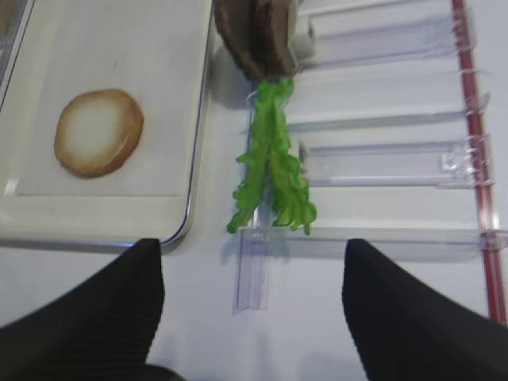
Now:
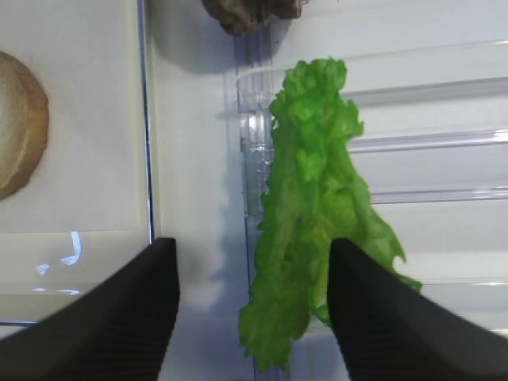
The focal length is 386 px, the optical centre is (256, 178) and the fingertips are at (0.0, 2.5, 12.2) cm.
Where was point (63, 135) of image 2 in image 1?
[148, 141]
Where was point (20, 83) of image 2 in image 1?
[130, 108]
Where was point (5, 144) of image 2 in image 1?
[115, 139]
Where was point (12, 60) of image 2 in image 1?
[128, 96]
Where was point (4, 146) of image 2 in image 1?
[113, 140]
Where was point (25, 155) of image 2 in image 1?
[124, 146]
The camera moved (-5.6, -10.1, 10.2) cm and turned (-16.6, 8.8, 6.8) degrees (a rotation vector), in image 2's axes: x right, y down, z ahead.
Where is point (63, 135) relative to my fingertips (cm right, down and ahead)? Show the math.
Match in image 1: (148, 141)
Lens distortion: small
Corrected for the turn = (148, 141) rotated by (16.6, -8.8, -6.8) degrees = (58, 35)
Parallax in y = 35 - 135 = -100 px
Pixels from centre = 35 - 178 = -143 px
Depth = (focal length × move down - pixels from centre × move ahead) / parallax = (386 × (-10.1) - (-143) × 10.2) / (-100) = (-3898.6 - (-1458.6)) / (-100) = -2440 / (-100) = 24.4 cm
Right of the camera ≈ -12.0 cm
Down from the camera ≈ -2.7 cm
Offset = (right, down, depth) - fingertips = (-12.0, -2.7, 24.4) - (0.0, 2.5, 12.2) = (-12.0, -5.2, 12.2) cm
Between the fingers? no
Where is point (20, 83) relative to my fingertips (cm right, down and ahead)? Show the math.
Match in image 1: (130, 108)
Lens distortion: small
Corrected for the turn = (130, 108) rotated by (16.6, -8.8, -6.8) degrees = (27, -5)
Parallax in y = -5 - 83 = -88 px
Pixels from centre = -5 - 178 = -183 px
Depth = (focal length × move down - pixels from centre × move ahead) / parallax = (386 × (-10.1) - (-183) × 10.2) / (-88) = (-3898.6 - (-1866.6)) / (-88) = -2032 / (-88) = 23.1 cm
Right of the camera ≈ -13.9 cm
Down from the camera ≈ -5.6 cm
Offset = (right, down, depth) - fingertips = (-13.9, -5.6, 23.1) - (0.0, 2.5, 12.2) = (-13.9, -8.1, 10.9) cm
Between the fingers? no
